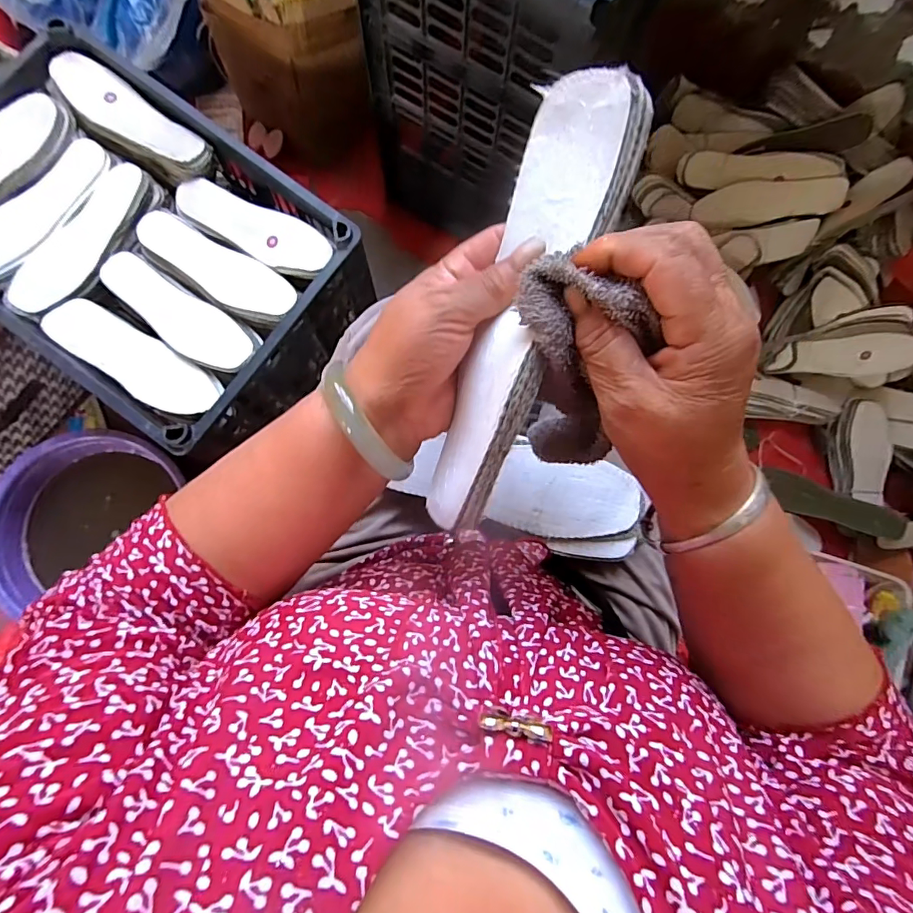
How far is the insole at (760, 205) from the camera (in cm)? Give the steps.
Edge pixels: (690, 215), (848, 189)
Real size ≈ 27.1 cm
Size in the image = sqrt((848 - 690)^2 + (215 - 189)^2) = 160 px
Focal length ≈ 490 px
Distance = focal length * real size / size in the image = 490 * 27.1 / 160 = 83.0 cm
